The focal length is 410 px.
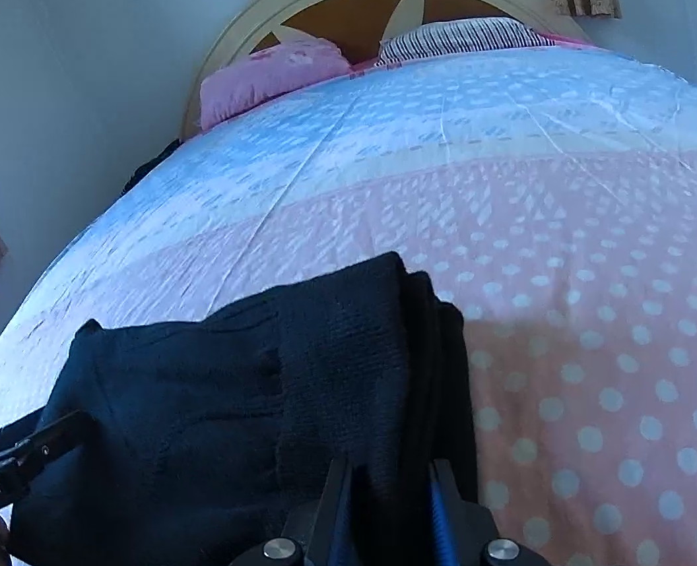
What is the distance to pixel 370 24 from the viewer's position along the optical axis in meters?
1.52

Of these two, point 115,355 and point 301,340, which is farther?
point 115,355

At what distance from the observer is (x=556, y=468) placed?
4.61 inches

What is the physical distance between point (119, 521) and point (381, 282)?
0.548 ft

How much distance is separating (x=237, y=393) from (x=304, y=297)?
0.169 feet

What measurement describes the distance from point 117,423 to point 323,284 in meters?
0.14

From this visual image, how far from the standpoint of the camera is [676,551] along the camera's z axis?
75 mm

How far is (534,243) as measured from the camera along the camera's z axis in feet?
0.74

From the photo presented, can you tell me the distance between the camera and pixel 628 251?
0.632ft

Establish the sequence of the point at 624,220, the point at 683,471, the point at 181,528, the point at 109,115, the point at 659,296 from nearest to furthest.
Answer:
the point at 683,471 < the point at 181,528 < the point at 659,296 < the point at 624,220 < the point at 109,115

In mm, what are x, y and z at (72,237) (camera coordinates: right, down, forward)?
(-1329, -288, 1627)

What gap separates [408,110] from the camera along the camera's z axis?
2.024 feet

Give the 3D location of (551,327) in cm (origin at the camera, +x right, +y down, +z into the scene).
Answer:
(9.2, 1.7, 16.7)

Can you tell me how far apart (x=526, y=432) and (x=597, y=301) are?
0.269ft

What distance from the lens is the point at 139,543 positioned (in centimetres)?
13.7

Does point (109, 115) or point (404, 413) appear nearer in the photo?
point (404, 413)

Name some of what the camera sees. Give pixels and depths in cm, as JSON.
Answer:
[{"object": "black pants", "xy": [223, 388], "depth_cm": 17.4}]

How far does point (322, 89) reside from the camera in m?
1.17
